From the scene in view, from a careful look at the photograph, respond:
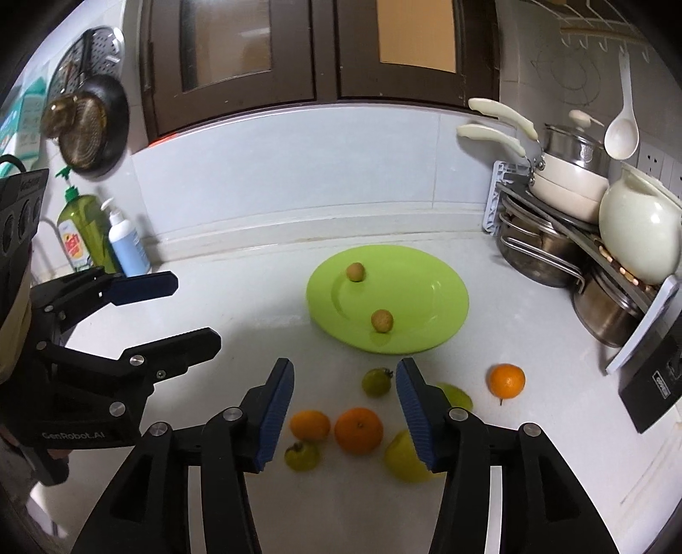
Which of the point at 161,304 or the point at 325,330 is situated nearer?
the point at 325,330

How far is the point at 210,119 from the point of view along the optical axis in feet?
1.254

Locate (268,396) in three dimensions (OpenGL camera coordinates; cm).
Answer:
(-2.9, -3.8, -9.0)

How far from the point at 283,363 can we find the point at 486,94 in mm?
636

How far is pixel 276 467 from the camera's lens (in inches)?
7.64

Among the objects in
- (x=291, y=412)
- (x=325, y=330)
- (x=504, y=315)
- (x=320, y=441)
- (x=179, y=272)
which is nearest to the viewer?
(x=320, y=441)

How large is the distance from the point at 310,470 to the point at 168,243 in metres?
0.507

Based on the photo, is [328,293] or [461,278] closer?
[328,293]

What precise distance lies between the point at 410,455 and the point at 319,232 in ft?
1.361

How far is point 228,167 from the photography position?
0.399 metres

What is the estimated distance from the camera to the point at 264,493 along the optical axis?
0.173 m

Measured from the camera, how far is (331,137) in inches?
15.44

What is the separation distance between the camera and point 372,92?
15.38 inches

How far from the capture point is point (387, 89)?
38.8cm

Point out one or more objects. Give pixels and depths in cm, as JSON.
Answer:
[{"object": "green plate", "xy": [443, 298], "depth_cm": 34.4}]

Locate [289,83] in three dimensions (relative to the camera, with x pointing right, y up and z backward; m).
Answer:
(-0.103, 0.389, -0.366)

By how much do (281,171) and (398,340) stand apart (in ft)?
1.129

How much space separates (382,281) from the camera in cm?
38.8
